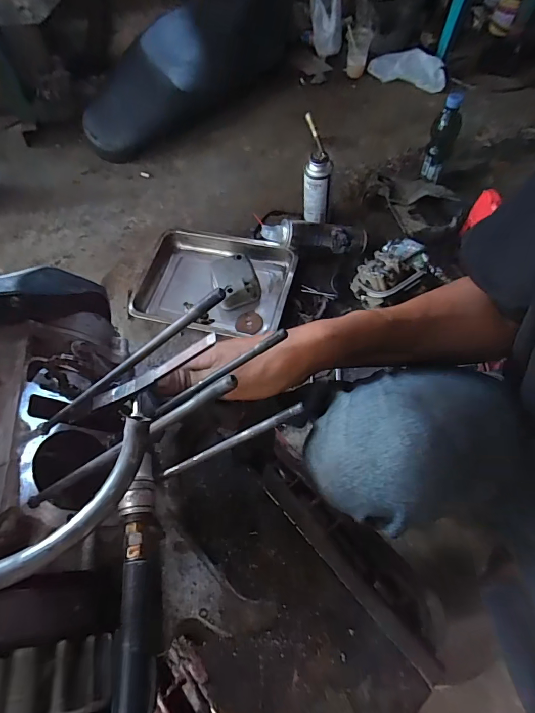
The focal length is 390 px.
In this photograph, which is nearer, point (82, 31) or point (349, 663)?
point (349, 663)

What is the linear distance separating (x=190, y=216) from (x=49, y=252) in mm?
377

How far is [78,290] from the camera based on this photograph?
32.6cm

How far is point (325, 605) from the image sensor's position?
380 millimetres

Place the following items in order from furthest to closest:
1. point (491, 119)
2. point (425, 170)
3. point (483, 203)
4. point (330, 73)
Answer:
point (330, 73) > point (491, 119) > point (425, 170) > point (483, 203)

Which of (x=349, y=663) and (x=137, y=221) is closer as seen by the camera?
(x=349, y=663)

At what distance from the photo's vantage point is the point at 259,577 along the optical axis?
0.394 m

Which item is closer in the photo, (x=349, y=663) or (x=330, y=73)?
(x=349, y=663)

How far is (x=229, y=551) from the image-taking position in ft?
1.325

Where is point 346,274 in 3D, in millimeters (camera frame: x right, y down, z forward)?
(180, -188, 906)

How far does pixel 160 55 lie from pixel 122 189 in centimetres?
38.6

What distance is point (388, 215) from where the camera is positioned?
1.030 meters

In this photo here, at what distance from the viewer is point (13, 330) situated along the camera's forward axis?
0.303 meters

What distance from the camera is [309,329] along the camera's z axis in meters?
0.327

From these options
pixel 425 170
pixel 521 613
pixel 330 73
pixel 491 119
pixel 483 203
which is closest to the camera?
pixel 521 613

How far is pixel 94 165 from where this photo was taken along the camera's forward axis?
1182 millimetres

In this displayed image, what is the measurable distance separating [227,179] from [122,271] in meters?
0.402

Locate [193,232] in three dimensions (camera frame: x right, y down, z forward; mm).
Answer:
(-181, -304, 966)

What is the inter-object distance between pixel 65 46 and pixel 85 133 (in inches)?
19.97

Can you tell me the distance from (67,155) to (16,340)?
3.787 ft

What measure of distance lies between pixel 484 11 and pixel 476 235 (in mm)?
1563

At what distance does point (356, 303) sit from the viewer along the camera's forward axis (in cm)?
87.7

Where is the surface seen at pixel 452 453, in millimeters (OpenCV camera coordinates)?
(128, 67, 273)
